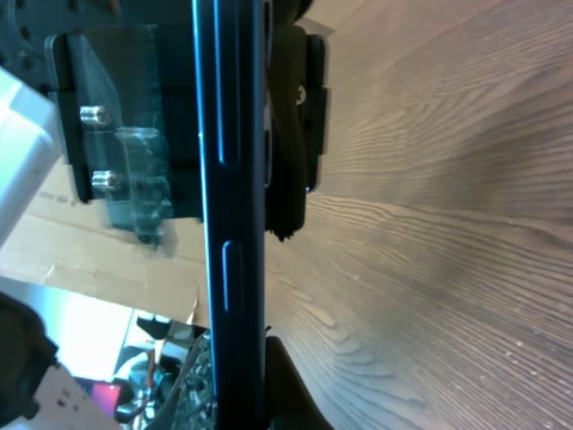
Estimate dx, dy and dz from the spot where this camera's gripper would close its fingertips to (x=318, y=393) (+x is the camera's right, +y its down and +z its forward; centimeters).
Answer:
(4.8, 19.4, 40.5)

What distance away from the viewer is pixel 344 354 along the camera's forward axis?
46.9cm

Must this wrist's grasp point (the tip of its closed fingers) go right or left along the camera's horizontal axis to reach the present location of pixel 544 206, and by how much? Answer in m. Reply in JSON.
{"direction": "right", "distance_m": 0.186}

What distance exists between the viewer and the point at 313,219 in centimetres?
68.0

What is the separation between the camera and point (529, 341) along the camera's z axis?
266mm

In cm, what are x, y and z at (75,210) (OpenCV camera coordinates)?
(-49.3, -1.0, 86.5)

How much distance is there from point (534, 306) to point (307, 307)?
0.371 meters

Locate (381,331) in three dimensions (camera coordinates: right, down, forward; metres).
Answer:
(0.098, 0.122, 0.414)

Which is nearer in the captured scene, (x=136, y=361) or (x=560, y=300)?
(x=560, y=300)

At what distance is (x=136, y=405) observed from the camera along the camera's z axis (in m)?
3.258

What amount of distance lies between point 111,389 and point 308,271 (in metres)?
3.165

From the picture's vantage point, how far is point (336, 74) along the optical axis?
0.780 m

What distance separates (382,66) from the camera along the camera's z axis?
1.934 feet

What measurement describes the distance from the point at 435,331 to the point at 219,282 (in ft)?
1.073

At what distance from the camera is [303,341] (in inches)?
22.92

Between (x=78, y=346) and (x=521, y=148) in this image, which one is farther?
(x=78, y=346)

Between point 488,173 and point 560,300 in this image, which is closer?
point 560,300

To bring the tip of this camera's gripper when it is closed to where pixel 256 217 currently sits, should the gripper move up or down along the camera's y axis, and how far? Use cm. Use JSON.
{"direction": "up", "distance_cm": 3.4}

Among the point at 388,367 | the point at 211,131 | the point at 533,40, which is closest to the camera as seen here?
the point at 211,131

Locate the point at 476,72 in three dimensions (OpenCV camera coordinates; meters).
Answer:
(0.182, -0.138, 0.387)

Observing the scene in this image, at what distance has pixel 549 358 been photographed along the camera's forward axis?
0.251 m

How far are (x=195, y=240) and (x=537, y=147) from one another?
0.759m

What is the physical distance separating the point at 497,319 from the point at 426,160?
7.37 inches

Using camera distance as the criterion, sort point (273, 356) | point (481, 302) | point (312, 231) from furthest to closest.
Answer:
1. point (312, 231)
2. point (481, 302)
3. point (273, 356)

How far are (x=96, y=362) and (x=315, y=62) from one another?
4.642 m

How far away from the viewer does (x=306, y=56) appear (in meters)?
0.145

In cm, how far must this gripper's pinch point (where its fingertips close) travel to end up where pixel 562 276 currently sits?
24.4
